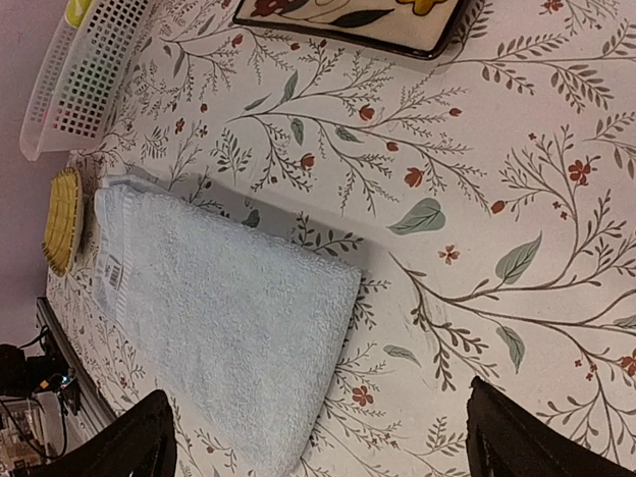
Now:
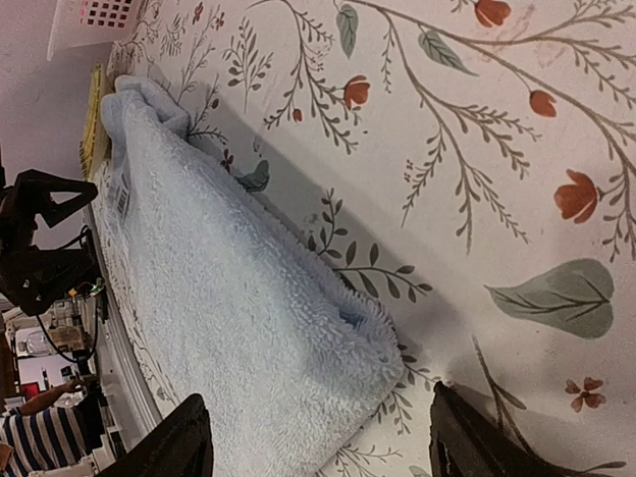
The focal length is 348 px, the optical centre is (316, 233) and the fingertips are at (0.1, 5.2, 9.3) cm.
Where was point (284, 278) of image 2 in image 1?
[290, 249]
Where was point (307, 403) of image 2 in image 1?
[315, 314]
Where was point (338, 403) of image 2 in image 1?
[333, 303]
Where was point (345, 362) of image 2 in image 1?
[332, 272]
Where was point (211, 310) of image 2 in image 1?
[228, 311]
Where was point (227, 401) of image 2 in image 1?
[247, 377]
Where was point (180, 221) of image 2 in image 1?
[198, 258]
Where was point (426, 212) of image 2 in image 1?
[352, 206]
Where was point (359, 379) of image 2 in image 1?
[341, 278]
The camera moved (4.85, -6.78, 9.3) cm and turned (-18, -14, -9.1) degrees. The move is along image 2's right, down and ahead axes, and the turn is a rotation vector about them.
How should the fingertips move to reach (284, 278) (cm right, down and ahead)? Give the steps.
In image 1: (290, 249)
Lens distortion: small
Corrected for the turn = (290, 249) rotated by (18, 14, 9.1) degrees = (383, 139)
Disparity in y = 139 - 278 = -139 px
Pixels from centre = 139 - 233 = -94 px
Depth = (focal length × move down - pixels from centre × move ahead) / disparity = (348 × (-6.78) - (-94) × 9.3) / (-139) = (-2359.44 - (-874.2)) / (-139) = -1485.24 / (-139) = 10.7 cm
Right of the camera = (x - centre x) × depth / focal length = (284 - 316) × 10.7 / 348 = -1.0 cm
Down from the camera = (y - centre y) × depth / focal length = (278 - 233) × 10.7 / 348 = 1.4 cm
From the fingertips = (right, down, depth) - fingertips = (-1.0, 1.4, 10.7) - (0.1, 5.2, 9.3) = (-1.1, -3.8, 1.4) cm
Between the fingers? no
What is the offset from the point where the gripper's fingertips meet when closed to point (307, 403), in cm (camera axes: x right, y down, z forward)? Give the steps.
In image 1: (315, 314)
Lens distortion: large, but it mostly cancels out here
Corrected for the turn = (315, 314) rotated by (18, 14, 9.1) degrees = (397, 209)
Disparity in y = 209 - 403 = -194 px
Pixels from centre = 209 - 233 = -24 px
Depth = (focal length × move down - pixels from centre × move ahead) / disparity = (348 × (-6.78) - (-24) × 9.3) / (-194) = (-2359.44 - (-223.2)) / (-194) = -2136.24 / (-194) = 11.0 cm
Right of the camera ≈ -0.3 cm
Down from the camera ≈ 5.8 cm
From the fingertips = (right, down, depth) - fingertips = (-0.3, 5.8, 11.0) - (0.1, 5.2, 9.3) = (-0.4, 0.6, 1.7) cm
Between the fingers? maybe
